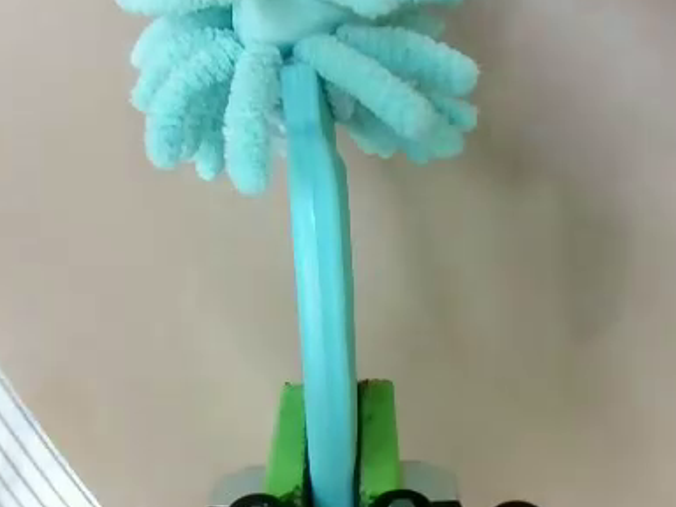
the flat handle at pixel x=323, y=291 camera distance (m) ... 0.109
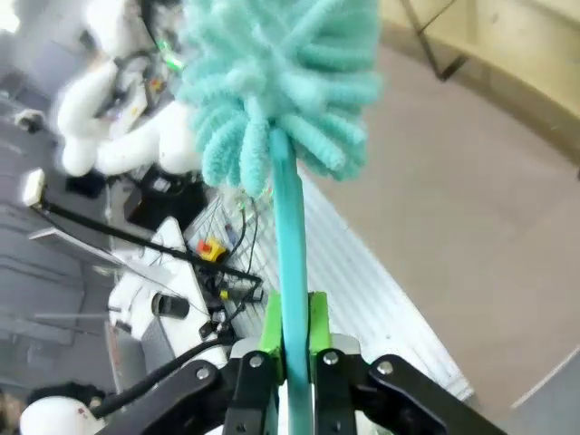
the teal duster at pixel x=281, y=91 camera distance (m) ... 0.092
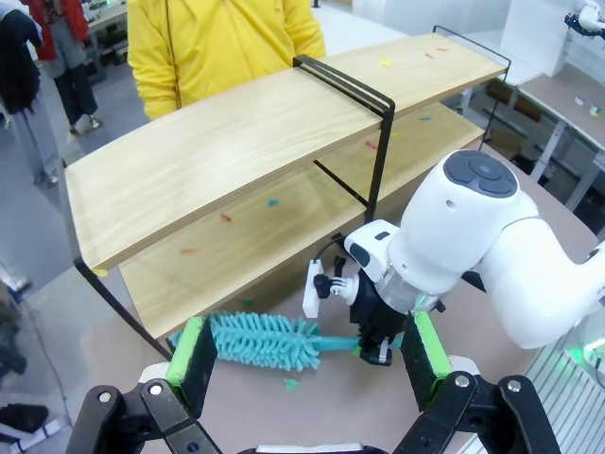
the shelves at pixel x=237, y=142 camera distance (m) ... 0.409
